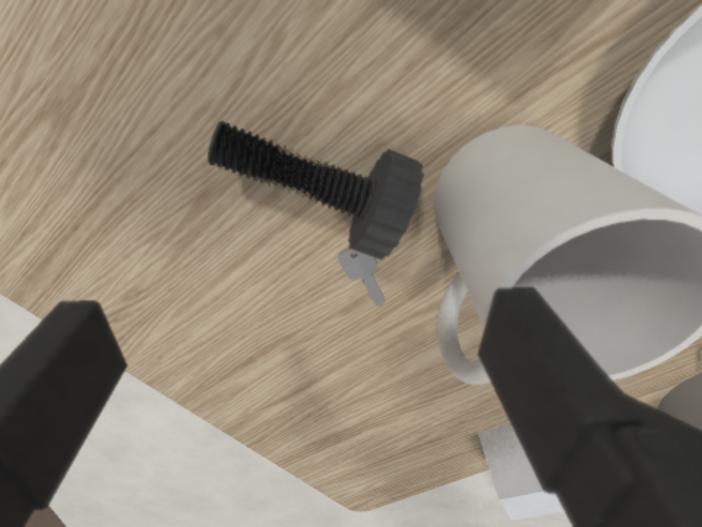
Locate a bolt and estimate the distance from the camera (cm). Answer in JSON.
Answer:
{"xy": [340, 188], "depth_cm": 16.2}

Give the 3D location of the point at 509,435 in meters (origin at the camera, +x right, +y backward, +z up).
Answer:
(0.122, -0.297, -0.133)

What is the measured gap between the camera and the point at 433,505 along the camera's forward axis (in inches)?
15.05

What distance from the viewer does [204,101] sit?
0.169 meters

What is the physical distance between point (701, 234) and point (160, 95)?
20.8 centimetres

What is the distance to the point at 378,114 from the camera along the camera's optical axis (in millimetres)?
174

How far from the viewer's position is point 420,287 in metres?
0.229

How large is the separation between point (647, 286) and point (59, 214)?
0.281m

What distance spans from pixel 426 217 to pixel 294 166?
81 mm

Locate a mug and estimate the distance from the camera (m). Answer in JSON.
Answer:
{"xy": [590, 277], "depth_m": 0.168}

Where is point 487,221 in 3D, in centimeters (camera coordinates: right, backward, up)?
(4.8, -13.4, 1.5)

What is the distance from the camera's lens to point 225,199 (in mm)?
196

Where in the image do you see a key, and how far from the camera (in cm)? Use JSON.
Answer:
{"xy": [361, 270], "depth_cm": 21.7}

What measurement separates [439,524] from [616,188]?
0.419m

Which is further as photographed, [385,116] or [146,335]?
[146,335]

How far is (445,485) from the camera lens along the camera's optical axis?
36.0 centimetres

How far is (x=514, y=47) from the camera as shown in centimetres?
16.1

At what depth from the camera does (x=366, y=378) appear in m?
0.274
